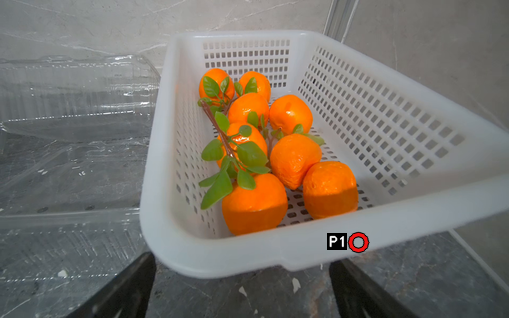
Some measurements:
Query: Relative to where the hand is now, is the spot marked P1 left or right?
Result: right
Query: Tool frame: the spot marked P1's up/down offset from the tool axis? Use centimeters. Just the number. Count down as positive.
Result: -1.5
